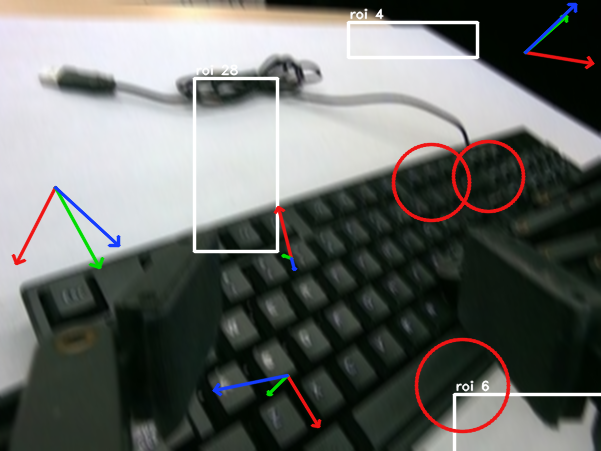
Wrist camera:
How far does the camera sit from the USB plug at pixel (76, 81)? Approx. 27.5 cm.
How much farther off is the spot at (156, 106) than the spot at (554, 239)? Approx. 9.3 cm.
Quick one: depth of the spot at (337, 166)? Approx. 29.9 cm.
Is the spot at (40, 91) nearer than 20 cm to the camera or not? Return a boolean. False
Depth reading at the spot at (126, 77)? Approx. 31.0 cm.
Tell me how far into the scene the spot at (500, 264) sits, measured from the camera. Approx. 8.3 cm.
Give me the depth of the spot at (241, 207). Approx. 24.2 cm.
